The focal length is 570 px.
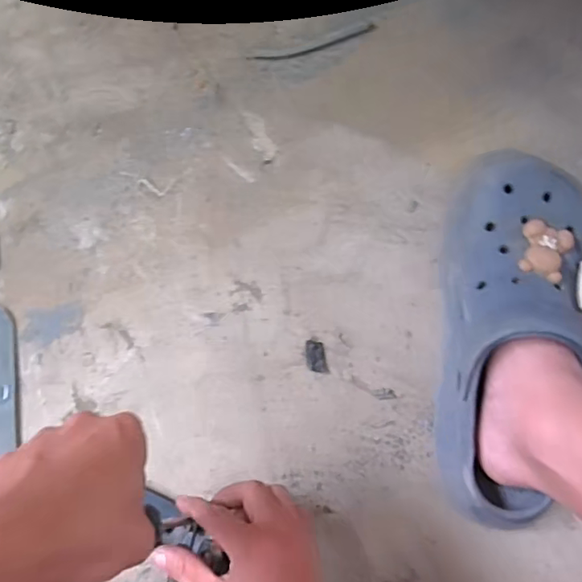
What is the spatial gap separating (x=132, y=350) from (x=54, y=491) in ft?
0.806

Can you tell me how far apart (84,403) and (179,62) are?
303mm

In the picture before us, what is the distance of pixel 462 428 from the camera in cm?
40.8

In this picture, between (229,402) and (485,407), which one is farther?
(229,402)

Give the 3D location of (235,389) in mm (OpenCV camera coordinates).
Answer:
(-45, 80, 460)

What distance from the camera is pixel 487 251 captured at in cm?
40.2

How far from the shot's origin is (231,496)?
1.347 ft

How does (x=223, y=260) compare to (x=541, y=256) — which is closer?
(x=541, y=256)

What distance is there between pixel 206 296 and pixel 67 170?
0.166m

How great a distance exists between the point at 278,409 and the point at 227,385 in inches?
1.82

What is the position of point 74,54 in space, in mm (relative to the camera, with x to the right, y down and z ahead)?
(-192, -209, 501)

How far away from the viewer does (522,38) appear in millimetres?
469

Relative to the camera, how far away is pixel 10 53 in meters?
0.507

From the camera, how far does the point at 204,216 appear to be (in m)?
0.479

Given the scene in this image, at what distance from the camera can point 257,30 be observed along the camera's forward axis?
48.8 cm

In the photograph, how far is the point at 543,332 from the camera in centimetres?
35.5

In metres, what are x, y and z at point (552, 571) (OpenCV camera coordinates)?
(0.197, 0.211, 0.427)

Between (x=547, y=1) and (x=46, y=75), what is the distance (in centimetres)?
43.4

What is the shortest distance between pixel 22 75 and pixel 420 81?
1.143 ft

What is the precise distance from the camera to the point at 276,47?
487 mm

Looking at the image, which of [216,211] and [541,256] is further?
[216,211]
